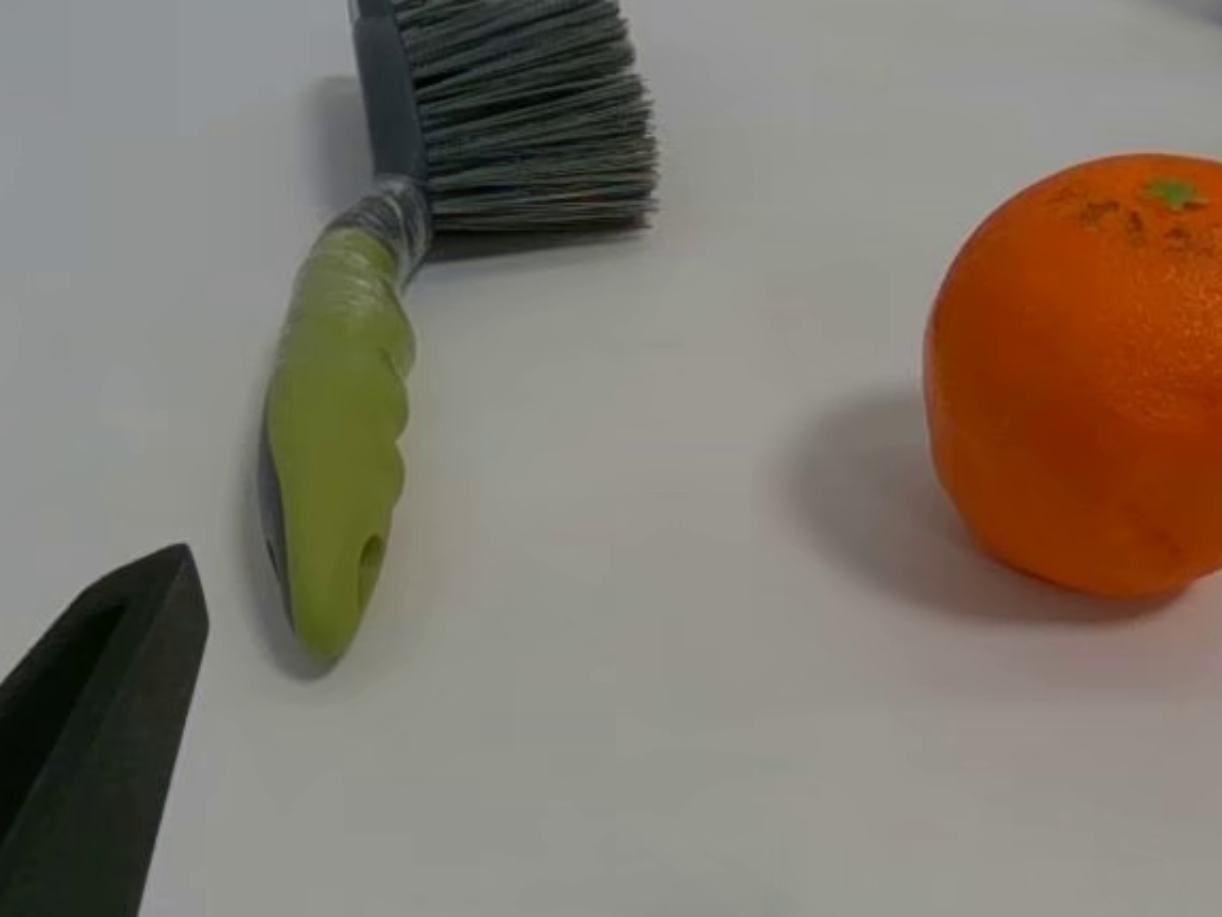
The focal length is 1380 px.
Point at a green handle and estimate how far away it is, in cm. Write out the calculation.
Location: (346, 350)
Endpoints: (262, 436), (396, 446)
Size in pixels = sqrt((396 - 262)^2 + (446 - 436)^2) = 134 px
Physical size: about 2.6 cm
Distance from the camera = focal length * physical size / size in pixels = 1380 * 2.6 / 134 = 26.8 cm
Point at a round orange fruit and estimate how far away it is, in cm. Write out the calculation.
Location: (1142, 318)
Endpoints: (1138, 156), (1138, 596)
Size in pixels = 596 - 156 = 440 px
Physical size: about 7.5 cm
Distance from the camera = focal length * physical size / size in pixels = 1380 * 7.5 / 440 = 23.5 cm
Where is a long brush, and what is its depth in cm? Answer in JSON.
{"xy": [506, 105], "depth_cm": 36.9}
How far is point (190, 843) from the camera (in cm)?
23.2
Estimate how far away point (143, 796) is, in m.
0.10
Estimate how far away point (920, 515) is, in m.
0.29
